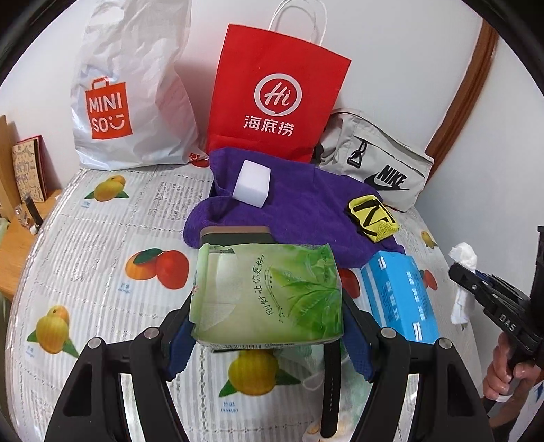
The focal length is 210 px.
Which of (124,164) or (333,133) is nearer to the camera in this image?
(124,164)

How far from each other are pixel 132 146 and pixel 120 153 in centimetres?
3.0

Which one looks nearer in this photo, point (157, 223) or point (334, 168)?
point (157, 223)

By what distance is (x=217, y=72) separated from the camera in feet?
0.950

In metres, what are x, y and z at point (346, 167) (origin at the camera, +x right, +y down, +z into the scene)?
(0.165, -0.120, 0.441)

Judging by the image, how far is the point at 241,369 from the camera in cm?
17.9

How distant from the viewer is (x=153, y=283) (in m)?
0.212

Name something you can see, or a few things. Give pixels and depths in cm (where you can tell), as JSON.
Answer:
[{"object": "grey Nike bag", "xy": [376, 164], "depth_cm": 43.0}, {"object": "purple towel", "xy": [300, 202], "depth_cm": 38.5}, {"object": "fruit-print tablecloth", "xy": [100, 237], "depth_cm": 22.2}, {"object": "white sponge block", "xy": [252, 183], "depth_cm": 32.7}, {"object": "white Miniso bag", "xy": [127, 91], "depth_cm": 20.1}, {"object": "yellow mesh pouch", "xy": [371, 216]}]

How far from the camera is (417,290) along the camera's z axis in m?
0.245

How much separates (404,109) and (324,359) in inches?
26.42

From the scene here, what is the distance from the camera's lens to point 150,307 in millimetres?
192

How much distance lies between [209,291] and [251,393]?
0.504 ft

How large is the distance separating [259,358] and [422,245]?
1.593 feet

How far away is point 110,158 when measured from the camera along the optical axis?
0.283 metres

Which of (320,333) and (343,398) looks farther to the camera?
(343,398)

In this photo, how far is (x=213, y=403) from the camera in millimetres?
143

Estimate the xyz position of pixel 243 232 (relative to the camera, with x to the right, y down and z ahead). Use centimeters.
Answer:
(-3.0, 1.2, 22.4)

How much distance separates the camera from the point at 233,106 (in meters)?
0.341
